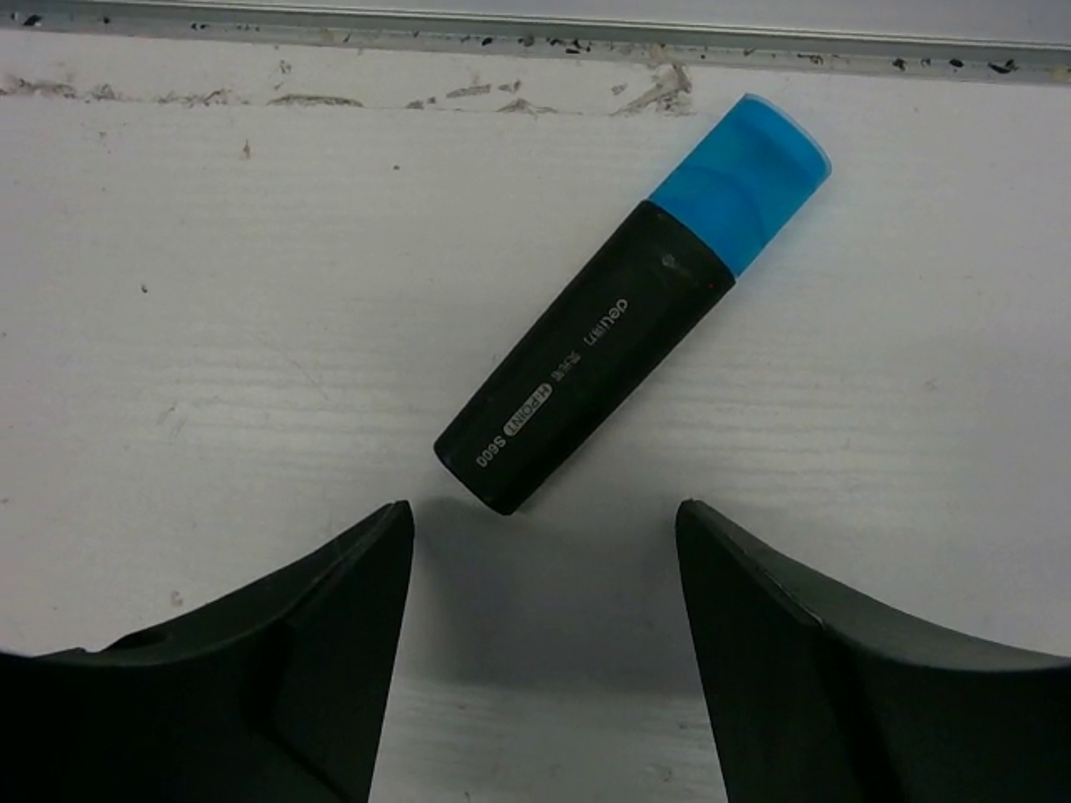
Q1. Quick check: width of the black highlighter pen at pixel (686, 243)?
A1. 2.6 cm

Q2. What is the distance between the camera and the blue cap at pixel (745, 179)?
A2. 14.0 cm

Q3. What is the maximum extent of the black highlighter pen at pixel (686, 243)?
A3. 10.6 cm

